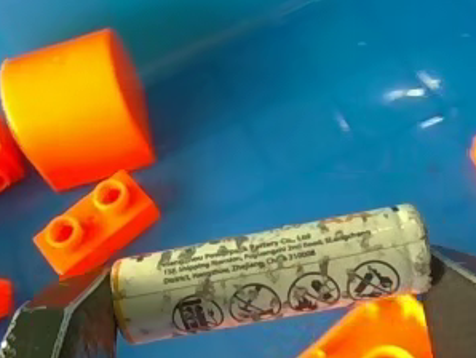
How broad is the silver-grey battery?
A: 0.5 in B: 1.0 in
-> A
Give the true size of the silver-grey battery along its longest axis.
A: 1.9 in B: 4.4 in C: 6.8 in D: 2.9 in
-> A
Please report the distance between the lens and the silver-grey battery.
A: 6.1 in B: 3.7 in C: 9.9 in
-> B
